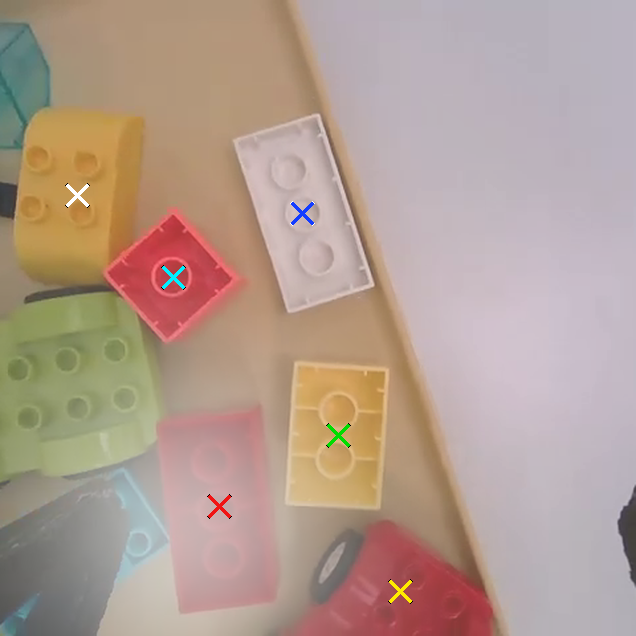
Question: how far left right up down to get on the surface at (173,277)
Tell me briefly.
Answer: 6.5 centimeters left and 1.1 centimeters up.

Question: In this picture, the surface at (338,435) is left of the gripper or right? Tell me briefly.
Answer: Left, no doubt.

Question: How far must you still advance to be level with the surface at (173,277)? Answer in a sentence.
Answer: I'd say 9.1 centimeters.

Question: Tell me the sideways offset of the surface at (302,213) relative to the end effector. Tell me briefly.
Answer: Close to 2.4 centimeters left.

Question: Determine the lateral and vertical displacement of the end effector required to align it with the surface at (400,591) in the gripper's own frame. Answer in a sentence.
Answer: Go 1.0 centimeters right and 8.3 centimeters down.

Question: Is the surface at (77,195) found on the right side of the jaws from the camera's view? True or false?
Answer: False.

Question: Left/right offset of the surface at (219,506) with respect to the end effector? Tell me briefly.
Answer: About 5.1 centimeters left, I think.

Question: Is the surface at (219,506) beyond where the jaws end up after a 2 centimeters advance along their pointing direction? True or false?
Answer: True.

